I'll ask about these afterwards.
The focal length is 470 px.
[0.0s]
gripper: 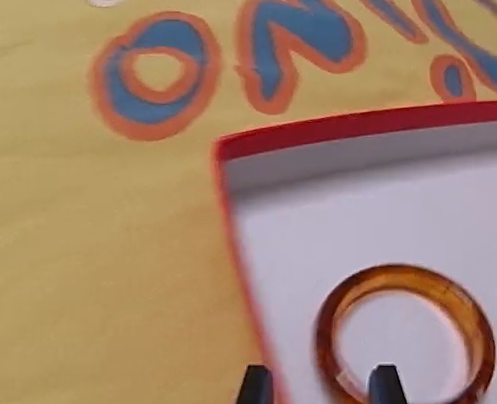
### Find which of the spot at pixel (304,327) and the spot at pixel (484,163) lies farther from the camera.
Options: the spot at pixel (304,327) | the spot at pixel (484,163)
the spot at pixel (484,163)

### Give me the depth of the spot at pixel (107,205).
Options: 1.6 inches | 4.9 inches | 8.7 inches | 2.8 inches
8.7 inches

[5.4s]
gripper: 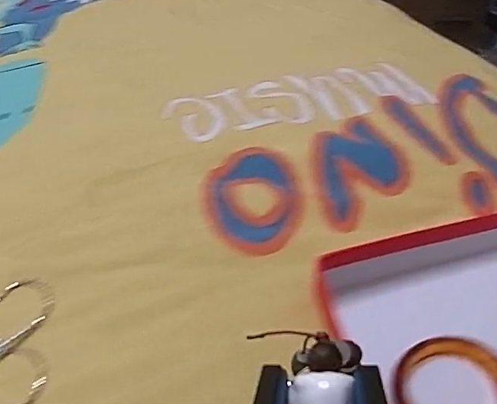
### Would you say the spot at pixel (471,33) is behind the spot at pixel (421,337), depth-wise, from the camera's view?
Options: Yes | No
Yes

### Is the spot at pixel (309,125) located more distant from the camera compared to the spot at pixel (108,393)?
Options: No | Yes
Yes

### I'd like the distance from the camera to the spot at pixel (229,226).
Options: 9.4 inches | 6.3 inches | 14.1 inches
14.1 inches

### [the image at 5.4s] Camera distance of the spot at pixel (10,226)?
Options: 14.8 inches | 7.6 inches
14.8 inches

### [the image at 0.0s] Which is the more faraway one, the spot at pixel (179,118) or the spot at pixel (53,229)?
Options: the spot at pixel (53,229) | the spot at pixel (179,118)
the spot at pixel (179,118)

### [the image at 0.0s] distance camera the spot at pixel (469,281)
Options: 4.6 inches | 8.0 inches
8.0 inches

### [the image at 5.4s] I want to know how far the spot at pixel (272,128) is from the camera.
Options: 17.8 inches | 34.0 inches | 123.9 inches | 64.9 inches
17.8 inches

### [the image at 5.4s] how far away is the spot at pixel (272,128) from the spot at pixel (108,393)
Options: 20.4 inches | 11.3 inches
11.3 inches

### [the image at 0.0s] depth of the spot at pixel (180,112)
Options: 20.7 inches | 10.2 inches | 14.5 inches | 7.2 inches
10.2 inches

